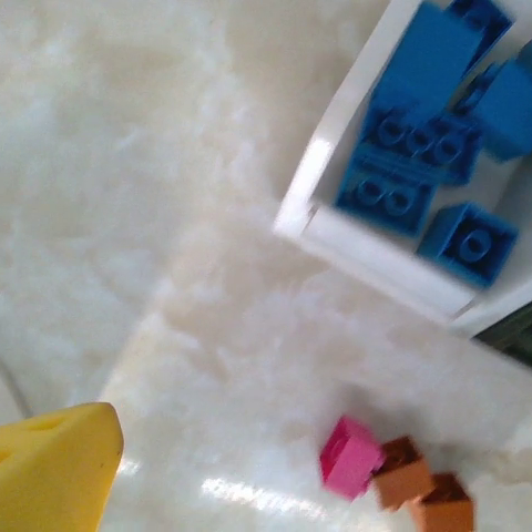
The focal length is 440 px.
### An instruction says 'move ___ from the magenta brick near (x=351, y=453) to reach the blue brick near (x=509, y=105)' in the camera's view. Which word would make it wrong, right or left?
Left.

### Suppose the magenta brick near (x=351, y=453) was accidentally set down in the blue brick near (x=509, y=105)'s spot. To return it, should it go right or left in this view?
Left.

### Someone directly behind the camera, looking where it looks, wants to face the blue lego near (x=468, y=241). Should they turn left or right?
Right.

